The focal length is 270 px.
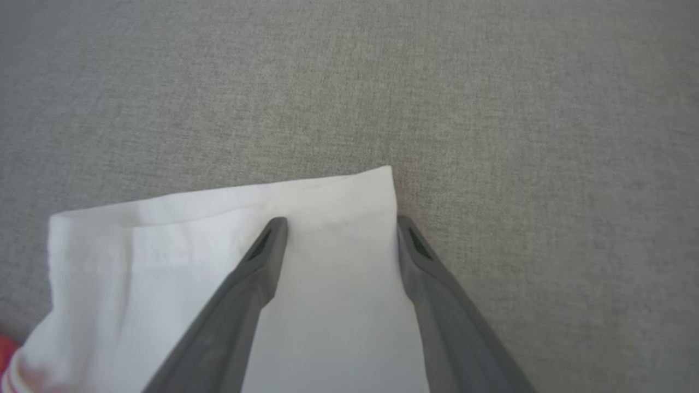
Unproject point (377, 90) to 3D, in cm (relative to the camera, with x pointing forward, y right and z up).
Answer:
(11.6, 1.2, 4.5)

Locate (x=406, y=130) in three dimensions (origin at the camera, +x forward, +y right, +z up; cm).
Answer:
(10.9, 2.3, 2.6)

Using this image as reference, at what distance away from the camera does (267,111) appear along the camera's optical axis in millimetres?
117

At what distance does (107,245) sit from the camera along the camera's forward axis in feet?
0.325

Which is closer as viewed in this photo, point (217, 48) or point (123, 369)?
point (123, 369)

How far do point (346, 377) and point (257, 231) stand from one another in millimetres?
57

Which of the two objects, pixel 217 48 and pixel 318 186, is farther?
pixel 217 48

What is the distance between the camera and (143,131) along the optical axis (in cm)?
11.8

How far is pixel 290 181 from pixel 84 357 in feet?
0.306

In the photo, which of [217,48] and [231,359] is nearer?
[231,359]

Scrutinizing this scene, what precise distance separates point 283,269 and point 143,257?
53mm

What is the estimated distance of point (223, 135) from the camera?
0.115 m

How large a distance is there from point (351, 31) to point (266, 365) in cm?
14.6

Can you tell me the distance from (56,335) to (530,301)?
165 mm

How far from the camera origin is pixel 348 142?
10.9cm

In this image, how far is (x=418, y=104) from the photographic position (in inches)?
4.44

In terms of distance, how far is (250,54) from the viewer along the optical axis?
5.08 inches

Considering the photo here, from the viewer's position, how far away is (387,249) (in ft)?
0.315

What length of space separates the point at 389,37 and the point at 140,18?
14.3cm

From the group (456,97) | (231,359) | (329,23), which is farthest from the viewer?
(329,23)

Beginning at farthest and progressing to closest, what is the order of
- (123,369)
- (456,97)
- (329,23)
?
(329,23) > (456,97) > (123,369)

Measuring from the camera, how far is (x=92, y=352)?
87 mm

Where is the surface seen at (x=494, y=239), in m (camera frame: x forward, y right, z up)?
(0.095, 0.052, -0.016)
